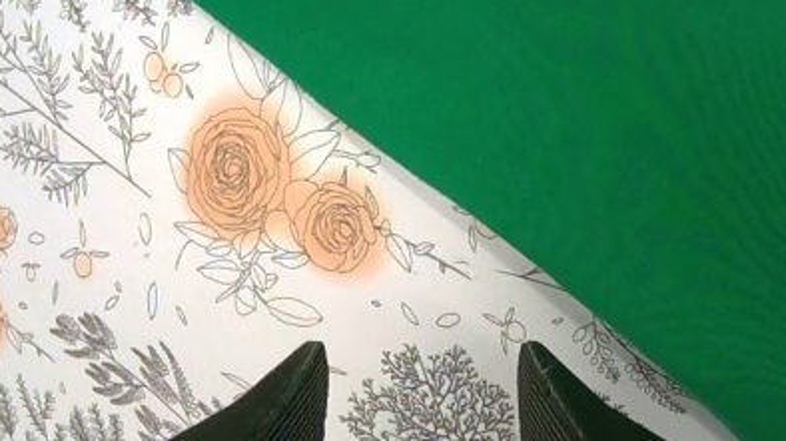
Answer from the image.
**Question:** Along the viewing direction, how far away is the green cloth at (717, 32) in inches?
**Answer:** 7 inches

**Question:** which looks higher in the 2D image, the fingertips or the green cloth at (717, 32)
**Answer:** the green cloth at (717, 32)

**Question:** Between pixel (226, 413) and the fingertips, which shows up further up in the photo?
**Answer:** the fingertips

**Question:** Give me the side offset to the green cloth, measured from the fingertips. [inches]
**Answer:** right by 3 inches

